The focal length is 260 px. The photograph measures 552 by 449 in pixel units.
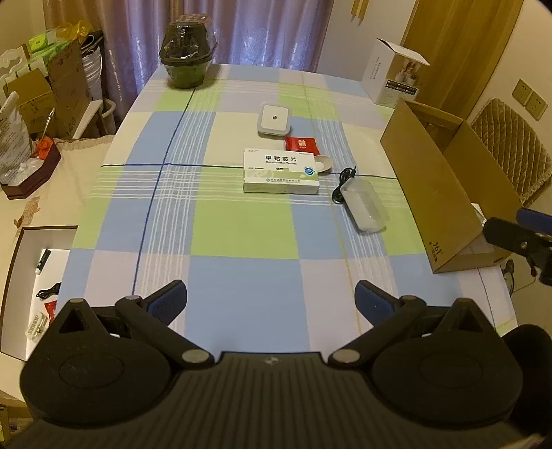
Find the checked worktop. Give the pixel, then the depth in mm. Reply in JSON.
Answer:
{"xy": [242, 276], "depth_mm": 324}

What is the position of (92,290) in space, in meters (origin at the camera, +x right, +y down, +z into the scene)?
(-0.239, 0.093, 0.273)

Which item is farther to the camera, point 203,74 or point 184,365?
point 203,74

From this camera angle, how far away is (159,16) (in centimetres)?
99.3

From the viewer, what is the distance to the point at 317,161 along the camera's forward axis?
1.503 feet

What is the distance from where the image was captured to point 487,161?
412 mm

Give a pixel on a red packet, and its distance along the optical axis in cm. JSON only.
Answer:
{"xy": [302, 144], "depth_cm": 46.4}

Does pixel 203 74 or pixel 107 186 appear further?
pixel 203 74

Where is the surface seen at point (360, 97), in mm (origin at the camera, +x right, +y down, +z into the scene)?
(261, -363, 670)

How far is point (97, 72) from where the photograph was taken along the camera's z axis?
103.4 centimetres

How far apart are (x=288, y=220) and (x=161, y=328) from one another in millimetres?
320

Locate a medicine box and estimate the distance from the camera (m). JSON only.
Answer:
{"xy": [281, 171], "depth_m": 0.405}

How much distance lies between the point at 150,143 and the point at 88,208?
0.173 metres

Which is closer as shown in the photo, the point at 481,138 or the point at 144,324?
the point at 144,324

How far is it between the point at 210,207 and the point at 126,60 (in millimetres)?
1521

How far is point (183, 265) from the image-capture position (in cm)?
32.0

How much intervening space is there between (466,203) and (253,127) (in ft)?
1.366

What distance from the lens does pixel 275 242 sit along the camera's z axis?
0.361 meters

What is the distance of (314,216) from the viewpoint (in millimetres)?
397

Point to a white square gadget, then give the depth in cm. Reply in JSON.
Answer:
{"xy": [275, 120], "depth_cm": 47.3}

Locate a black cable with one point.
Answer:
(345, 176)

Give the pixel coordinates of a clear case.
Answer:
(366,204)

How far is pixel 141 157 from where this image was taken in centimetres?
41.9
